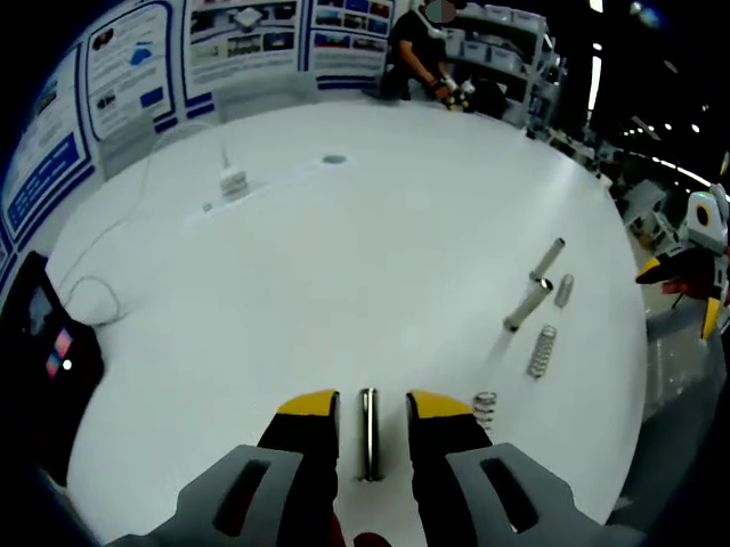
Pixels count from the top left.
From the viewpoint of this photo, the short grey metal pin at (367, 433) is 121 millimeters away.
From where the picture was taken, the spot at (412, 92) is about 1069 millimeters away.
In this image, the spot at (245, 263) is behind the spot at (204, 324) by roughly 43 millimeters.
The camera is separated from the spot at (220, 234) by 225 millimeters.
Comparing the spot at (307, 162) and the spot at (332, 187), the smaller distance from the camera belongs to the spot at (332, 187).
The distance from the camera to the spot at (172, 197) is 275 millimeters.
